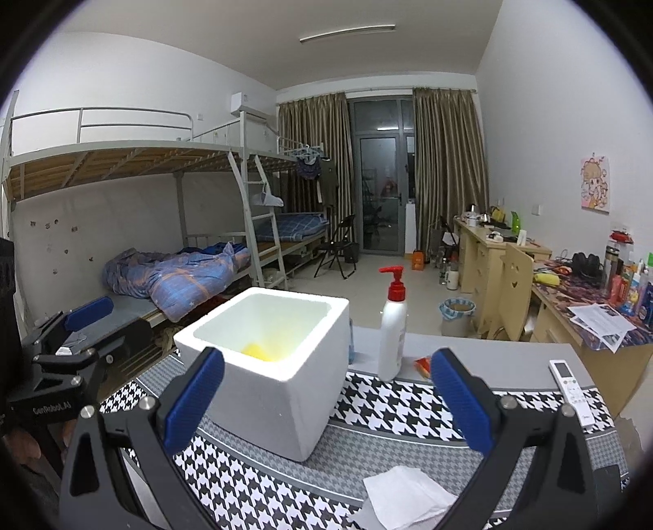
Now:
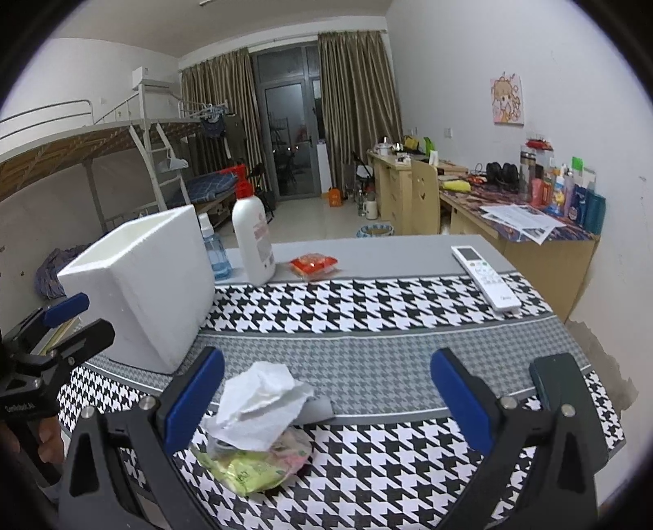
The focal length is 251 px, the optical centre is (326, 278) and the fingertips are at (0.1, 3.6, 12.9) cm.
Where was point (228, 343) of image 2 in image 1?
[362, 440]
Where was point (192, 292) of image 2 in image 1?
[333, 387]
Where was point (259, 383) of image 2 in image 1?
[418, 493]
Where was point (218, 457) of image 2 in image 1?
out of view
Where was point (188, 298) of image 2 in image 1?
[329, 394]
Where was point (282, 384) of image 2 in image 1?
[445, 499]
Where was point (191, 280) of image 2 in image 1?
[334, 377]
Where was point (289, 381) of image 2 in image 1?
[448, 496]
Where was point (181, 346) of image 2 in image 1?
[316, 438]
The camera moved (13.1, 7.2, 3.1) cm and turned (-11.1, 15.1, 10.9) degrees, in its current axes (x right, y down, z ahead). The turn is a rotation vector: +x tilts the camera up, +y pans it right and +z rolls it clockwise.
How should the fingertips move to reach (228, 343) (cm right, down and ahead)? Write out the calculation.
Match in image 1: (362, 440)
Lens distortion: too large to triangulate
Estimated depth ≈ 30.5 cm
Right of the camera ≈ -12.9 cm
Down from the camera ≈ 8.6 cm
Offset = (right, down, depth) - fingertips = (-12.9, 8.6, 30.5) - (0.1, 3.6, 12.9) = (-13.0, 5.0, 17.6) cm
Between the fingers? no
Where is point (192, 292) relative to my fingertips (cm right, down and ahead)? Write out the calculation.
Match in image 1: (333, 387)
Lens distortion: too large to triangulate
Estimated depth ≈ 31.7 cm
Right of the camera ≈ -18.8 cm
Down from the camera ≈ 2.0 cm
Offset = (right, down, depth) - fingertips = (-18.8, 2.0, 31.7) - (0.1, 3.6, 12.9) = (-18.9, -1.6, 18.8) cm
Between the fingers? no
